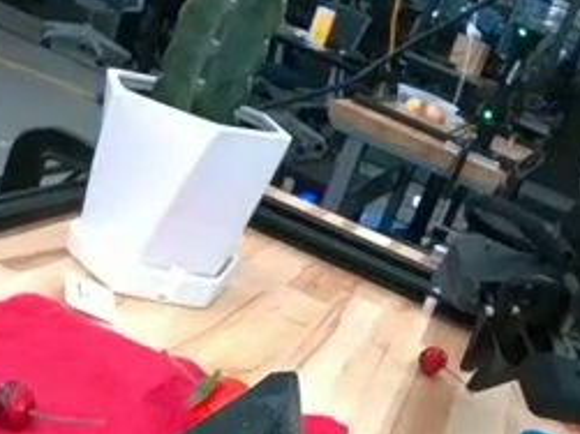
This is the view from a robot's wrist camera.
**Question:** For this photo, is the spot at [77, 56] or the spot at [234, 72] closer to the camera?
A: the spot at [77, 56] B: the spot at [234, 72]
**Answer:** B

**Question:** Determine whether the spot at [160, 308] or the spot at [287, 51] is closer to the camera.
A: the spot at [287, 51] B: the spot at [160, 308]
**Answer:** B

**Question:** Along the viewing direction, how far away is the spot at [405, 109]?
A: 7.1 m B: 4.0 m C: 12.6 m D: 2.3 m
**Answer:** D

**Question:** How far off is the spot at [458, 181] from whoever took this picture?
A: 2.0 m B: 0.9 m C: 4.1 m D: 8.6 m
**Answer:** A

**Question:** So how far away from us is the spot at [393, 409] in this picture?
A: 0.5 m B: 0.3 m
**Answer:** A

